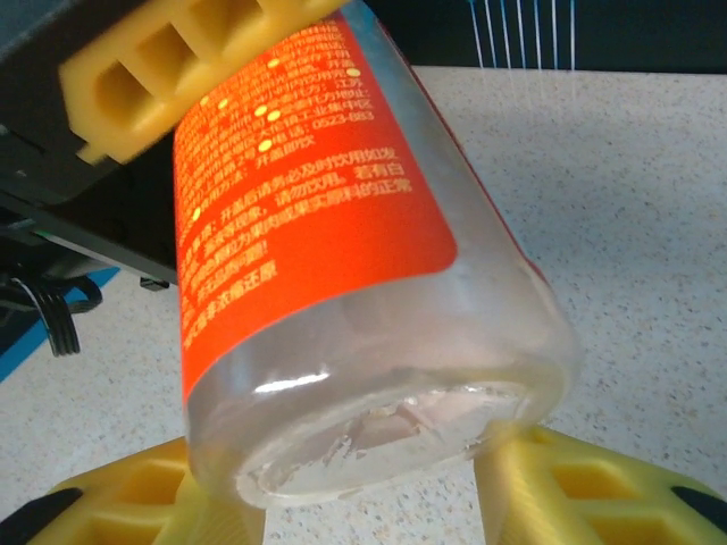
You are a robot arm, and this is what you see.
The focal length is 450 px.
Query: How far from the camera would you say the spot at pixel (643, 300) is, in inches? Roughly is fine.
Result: Approximately 11 in.
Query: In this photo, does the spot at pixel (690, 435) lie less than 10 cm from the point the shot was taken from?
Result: No.
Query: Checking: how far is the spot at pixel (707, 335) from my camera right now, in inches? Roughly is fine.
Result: Approximately 10 in.
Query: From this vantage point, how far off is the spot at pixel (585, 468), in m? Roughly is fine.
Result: Approximately 0.07 m.
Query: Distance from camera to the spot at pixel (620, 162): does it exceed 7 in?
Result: Yes.
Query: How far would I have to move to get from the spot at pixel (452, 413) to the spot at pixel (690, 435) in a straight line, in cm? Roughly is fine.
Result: Approximately 25 cm.
